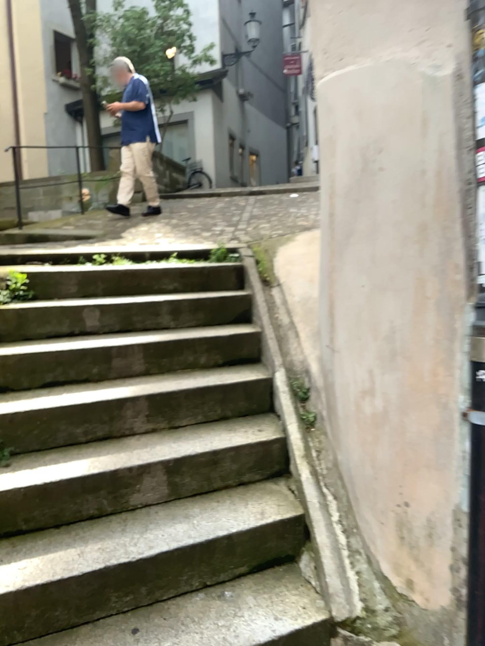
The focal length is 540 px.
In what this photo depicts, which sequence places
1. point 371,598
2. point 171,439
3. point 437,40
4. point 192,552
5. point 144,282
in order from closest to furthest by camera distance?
point 437,40 → point 371,598 → point 192,552 → point 171,439 → point 144,282

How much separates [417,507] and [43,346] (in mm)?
1836

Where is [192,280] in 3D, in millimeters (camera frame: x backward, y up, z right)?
(-3512, 231, -319)

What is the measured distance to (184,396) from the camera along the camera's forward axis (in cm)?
253

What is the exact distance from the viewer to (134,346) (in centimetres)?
277

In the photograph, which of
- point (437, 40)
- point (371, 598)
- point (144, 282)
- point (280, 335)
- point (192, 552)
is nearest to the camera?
point (437, 40)

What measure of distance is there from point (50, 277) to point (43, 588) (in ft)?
6.62

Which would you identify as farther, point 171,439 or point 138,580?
point 171,439

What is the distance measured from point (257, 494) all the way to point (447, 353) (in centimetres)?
100

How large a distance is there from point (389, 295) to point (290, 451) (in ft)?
2.83

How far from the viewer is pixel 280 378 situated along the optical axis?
2602mm

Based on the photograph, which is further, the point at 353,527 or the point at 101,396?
the point at 101,396

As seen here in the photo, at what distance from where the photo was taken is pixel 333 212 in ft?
6.19

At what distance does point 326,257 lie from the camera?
6.27ft

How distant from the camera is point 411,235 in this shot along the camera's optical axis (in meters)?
1.68

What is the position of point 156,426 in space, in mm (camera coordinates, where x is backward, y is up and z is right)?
(-2463, -501, -384)

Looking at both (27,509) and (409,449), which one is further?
(27,509)

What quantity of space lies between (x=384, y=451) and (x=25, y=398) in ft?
4.99

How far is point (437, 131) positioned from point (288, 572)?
1.57 m

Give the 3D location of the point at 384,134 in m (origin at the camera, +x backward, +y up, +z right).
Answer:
(-1.74, 0.58, 0.45)

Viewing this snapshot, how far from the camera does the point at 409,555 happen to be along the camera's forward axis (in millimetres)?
1673

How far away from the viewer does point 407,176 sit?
5.54 feet

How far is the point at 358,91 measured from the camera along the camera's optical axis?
180 cm
